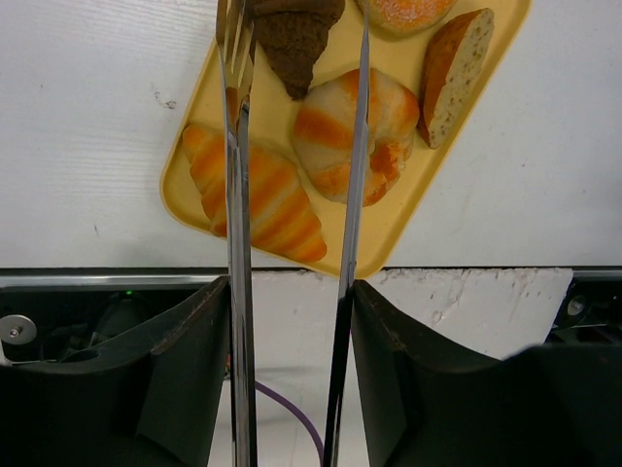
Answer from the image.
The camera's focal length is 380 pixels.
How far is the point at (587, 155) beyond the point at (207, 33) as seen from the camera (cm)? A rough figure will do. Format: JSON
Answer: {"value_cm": 13}
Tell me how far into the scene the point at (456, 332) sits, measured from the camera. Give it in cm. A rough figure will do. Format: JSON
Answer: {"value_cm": 46}
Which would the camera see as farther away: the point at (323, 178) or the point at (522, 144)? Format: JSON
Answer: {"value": "point at (522, 144)"}
